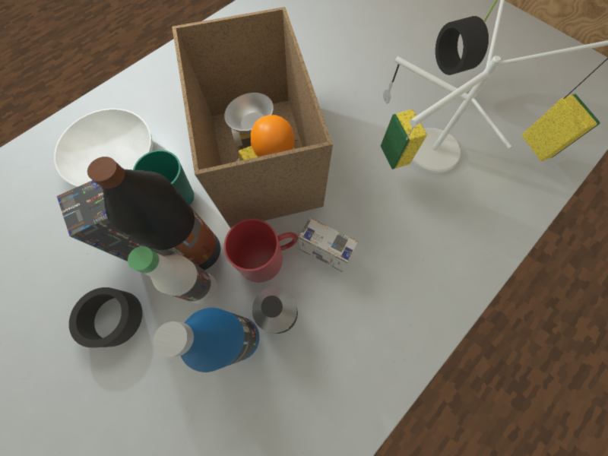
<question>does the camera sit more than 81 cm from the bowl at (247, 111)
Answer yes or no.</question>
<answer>no</answer>
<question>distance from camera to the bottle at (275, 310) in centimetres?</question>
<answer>Close to 42.3 cm.</answer>
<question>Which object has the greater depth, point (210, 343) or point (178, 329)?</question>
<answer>The farther one is point (210, 343).</answer>
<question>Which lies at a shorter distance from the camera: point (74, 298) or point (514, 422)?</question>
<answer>That's point (74, 298).</answer>
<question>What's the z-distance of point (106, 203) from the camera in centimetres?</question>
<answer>It's 35.3 cm away.</answer>
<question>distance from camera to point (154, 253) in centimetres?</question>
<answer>That's 37.2 cm.</answer>
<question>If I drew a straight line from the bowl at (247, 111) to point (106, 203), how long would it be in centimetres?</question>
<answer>That's roughly 36.9 cm.</answer>
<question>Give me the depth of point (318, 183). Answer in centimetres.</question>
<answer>53.4 cm, roughly.</answer>
